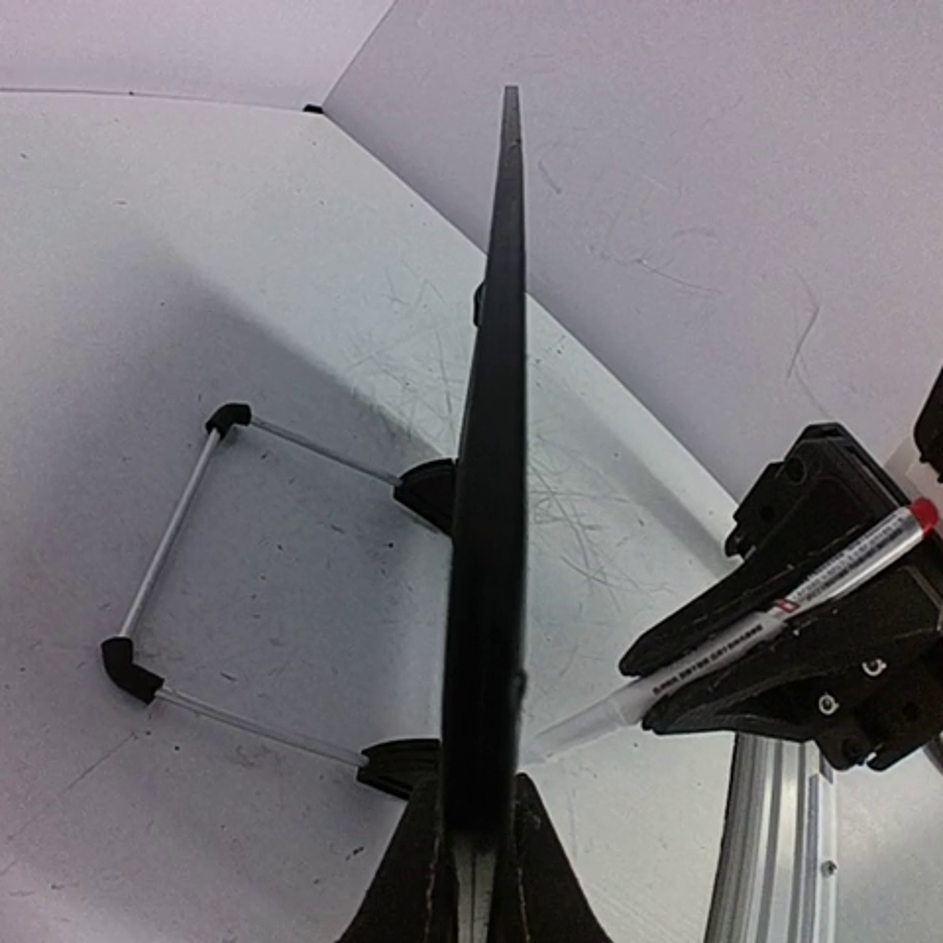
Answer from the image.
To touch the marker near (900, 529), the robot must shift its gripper 10.7 centimetres to the right, 0.7 centimetres up and 6.5 centimetres forward.
